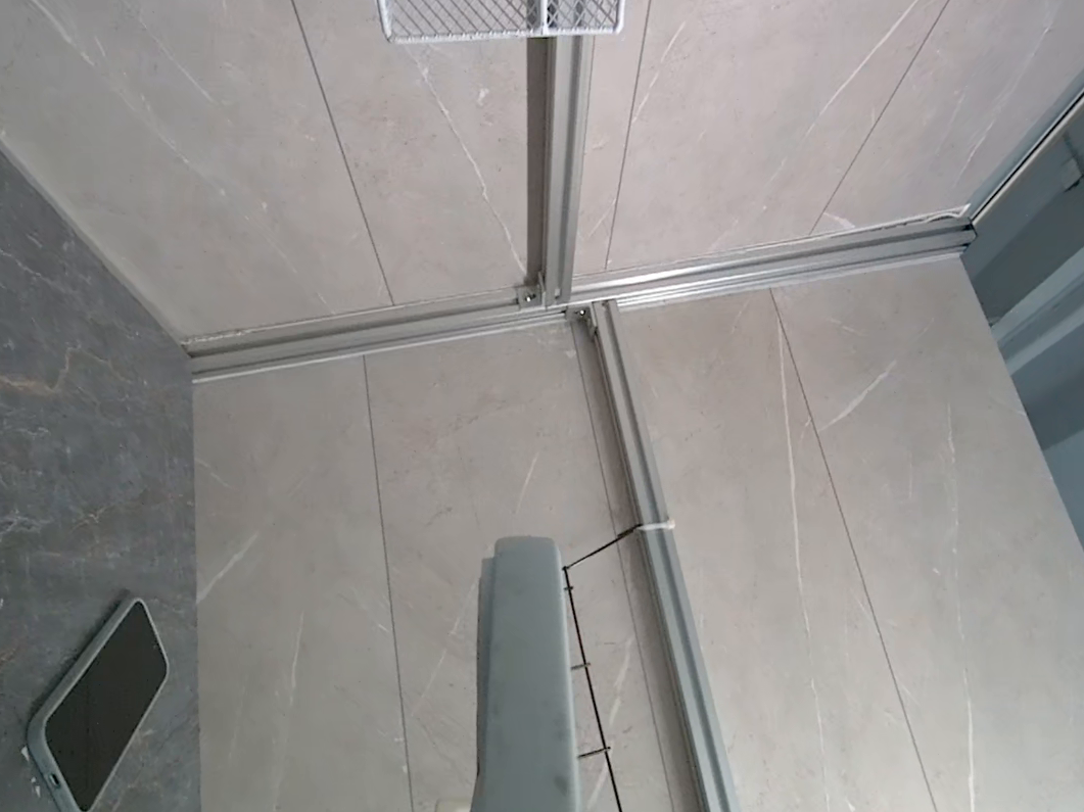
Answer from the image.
the phone range from camera: 46 cm
the phone size along longest axis: 15 cm
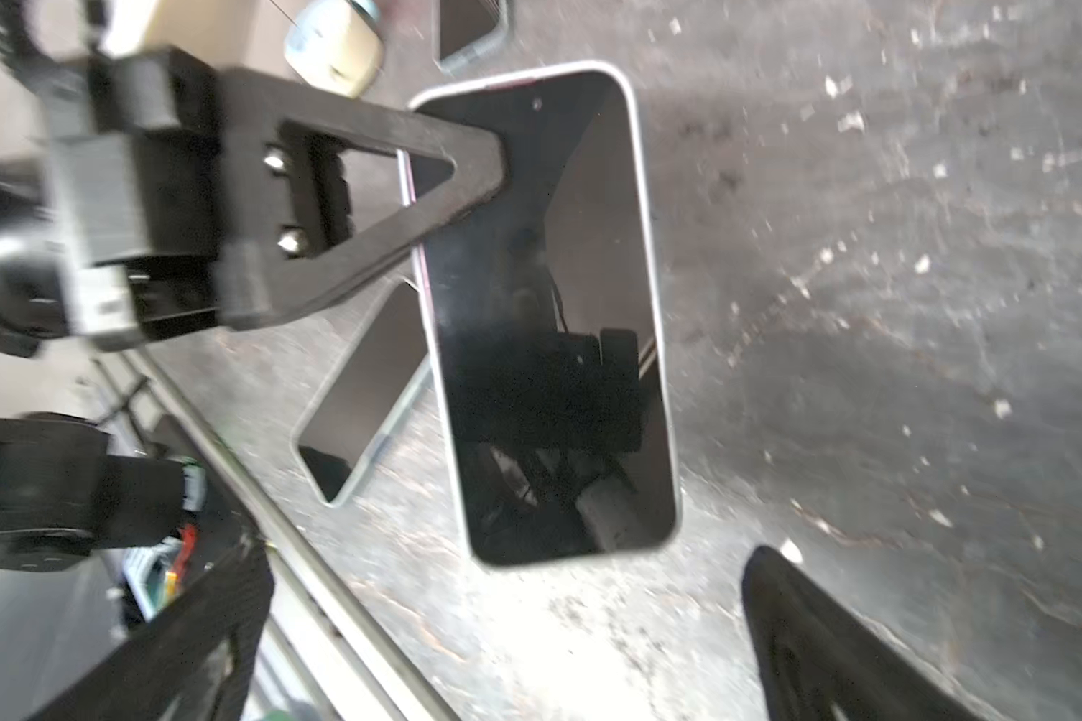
the phone at (538, 273) range from camera: 15 cm
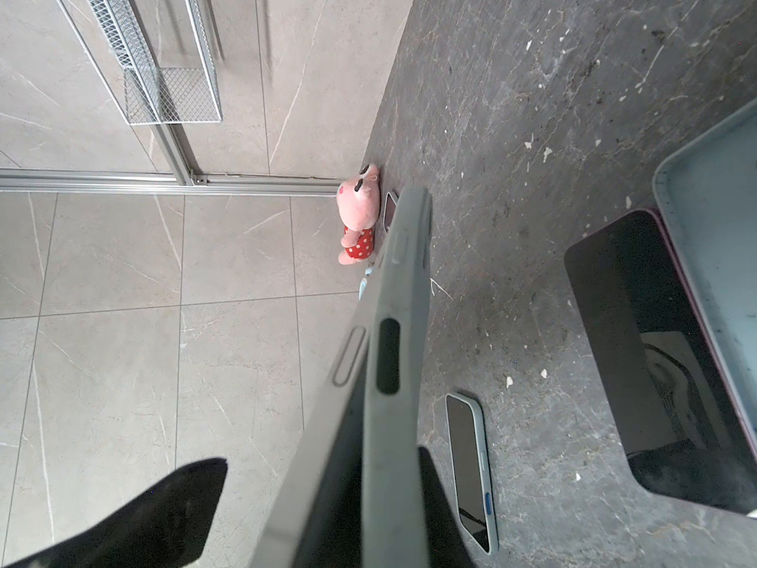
the dark phone at (692, 461) range from camera: 18 cm
